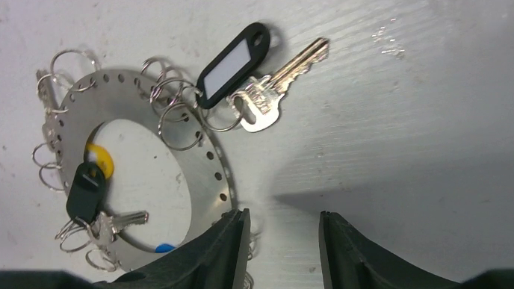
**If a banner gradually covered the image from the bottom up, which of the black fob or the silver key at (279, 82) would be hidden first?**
the black fob

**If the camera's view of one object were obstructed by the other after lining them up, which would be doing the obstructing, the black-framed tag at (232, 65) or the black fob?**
the black-framed tag

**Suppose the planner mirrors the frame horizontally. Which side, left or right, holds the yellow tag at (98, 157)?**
right

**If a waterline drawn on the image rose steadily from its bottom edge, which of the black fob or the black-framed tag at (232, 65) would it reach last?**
the black-framed tag

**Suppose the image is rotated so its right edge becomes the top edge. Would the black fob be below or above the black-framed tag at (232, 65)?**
below

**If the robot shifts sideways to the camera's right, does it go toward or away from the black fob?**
away from

